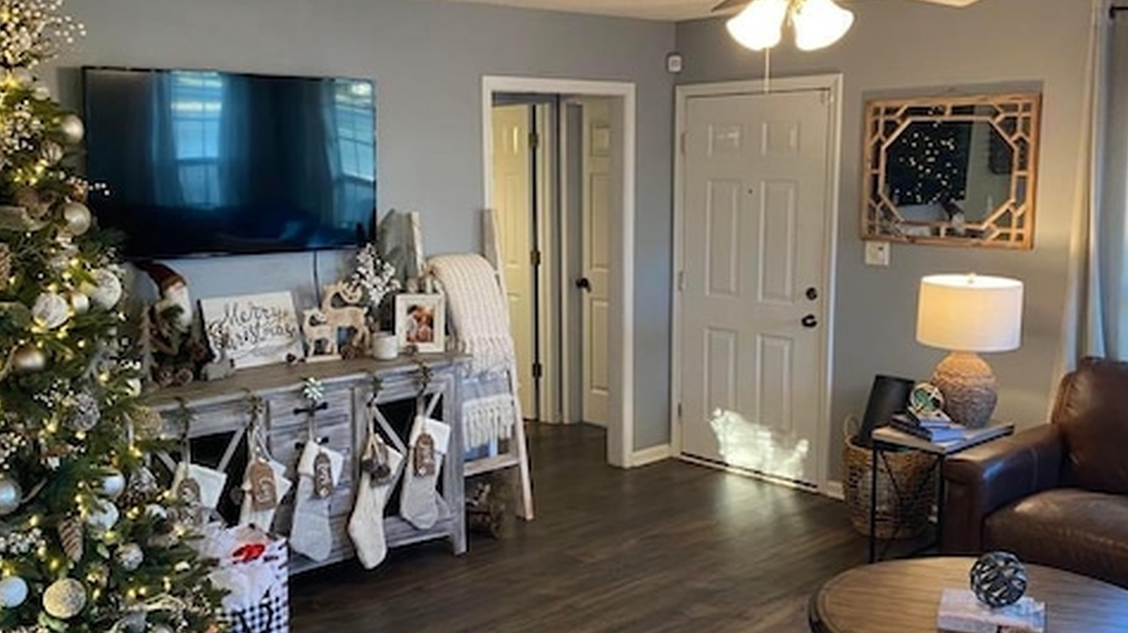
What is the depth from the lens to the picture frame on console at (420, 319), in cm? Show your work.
Opposite edges: (421, 292), (421, 354)
Actual span parallel to the image plane ≈ 26.6 cm
Span in the image = 354 - 292 = 62 px
Focal length ≈ 1110 px
Distance = focal length * actual span / span in the image = 1110 * 26.6 / 62 = 476.2 cm
